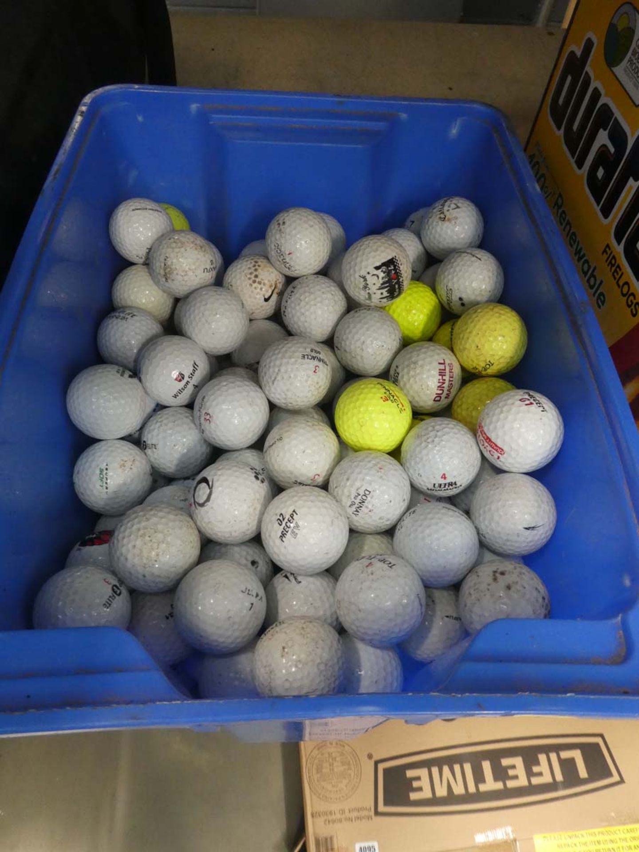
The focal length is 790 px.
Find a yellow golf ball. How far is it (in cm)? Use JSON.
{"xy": [372, 415], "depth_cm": 41.9}
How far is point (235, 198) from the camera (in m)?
0.525
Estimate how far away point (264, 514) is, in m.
0.402
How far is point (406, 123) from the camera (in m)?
0.492
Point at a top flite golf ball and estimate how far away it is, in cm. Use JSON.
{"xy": [520, 431], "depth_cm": 39.5}
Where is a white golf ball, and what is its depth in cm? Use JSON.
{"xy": [82, 600], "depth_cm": 36.2}
